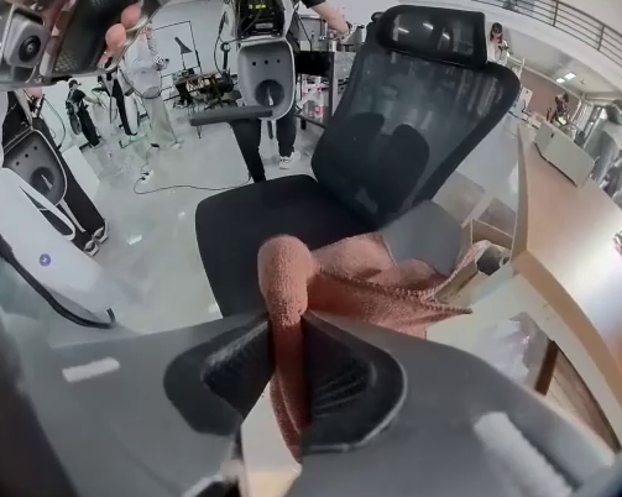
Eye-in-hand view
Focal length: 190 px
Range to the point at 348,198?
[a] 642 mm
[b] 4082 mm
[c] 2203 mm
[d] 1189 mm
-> a
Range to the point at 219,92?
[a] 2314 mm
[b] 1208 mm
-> a
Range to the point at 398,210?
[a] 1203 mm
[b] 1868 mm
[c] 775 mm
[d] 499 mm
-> d
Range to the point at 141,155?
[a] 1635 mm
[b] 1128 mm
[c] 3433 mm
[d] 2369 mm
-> a
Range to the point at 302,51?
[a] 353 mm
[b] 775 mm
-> b
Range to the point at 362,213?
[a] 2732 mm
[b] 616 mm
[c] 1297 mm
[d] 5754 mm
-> b
